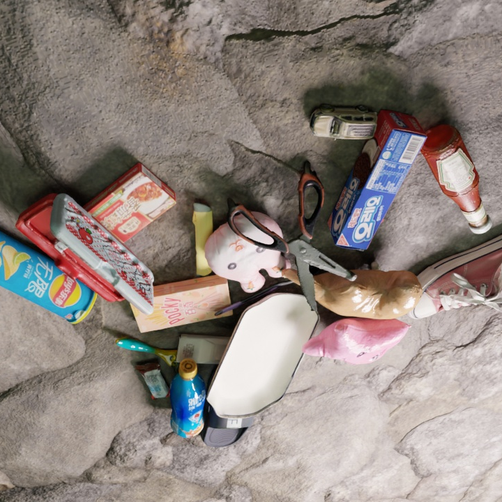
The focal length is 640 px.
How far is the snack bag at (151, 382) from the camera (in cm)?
116.2
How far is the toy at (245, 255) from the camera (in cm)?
97.8
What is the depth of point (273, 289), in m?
1.03
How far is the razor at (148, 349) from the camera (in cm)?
110.0
